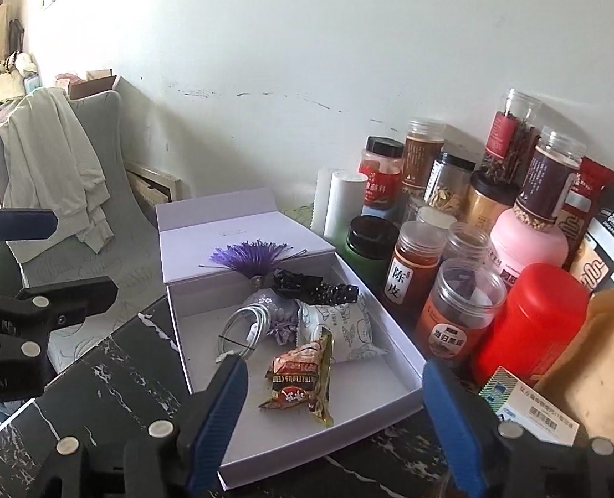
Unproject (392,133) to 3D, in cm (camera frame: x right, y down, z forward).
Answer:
(13.9, -19.6, 53.6)

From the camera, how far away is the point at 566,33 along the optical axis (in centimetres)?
29.7

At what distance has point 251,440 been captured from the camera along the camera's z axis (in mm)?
283

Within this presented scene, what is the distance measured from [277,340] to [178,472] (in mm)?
312

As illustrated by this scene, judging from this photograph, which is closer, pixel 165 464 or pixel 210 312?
pixel 165 464

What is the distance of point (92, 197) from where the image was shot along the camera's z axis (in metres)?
0.81

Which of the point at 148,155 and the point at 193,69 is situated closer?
the point at 193,69

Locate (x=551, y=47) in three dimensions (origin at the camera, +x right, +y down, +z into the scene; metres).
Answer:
(0.332, -0.293, 0.322)

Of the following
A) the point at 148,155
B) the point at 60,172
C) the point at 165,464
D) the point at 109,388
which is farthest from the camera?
the point at 148,155

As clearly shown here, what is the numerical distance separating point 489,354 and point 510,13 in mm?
471

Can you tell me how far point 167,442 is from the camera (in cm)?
6.8

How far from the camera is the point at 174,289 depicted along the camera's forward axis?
376mm

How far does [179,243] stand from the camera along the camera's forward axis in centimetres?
49.2

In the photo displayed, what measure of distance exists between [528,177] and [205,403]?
0.40 metres

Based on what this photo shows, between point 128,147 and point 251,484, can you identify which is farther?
point 128,147

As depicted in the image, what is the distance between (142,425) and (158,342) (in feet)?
0.36

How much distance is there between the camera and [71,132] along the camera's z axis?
73.2 cm

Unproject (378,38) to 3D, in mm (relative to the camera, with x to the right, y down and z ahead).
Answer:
(108, -347, 471)

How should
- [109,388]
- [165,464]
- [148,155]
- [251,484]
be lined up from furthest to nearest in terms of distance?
[148,155] → [109,388] → [251,484] → [165,464]

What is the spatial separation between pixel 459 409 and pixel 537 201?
0.35 metres

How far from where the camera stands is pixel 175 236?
52.4cm

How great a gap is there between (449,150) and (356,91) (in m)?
0.19

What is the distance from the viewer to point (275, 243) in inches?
18.32
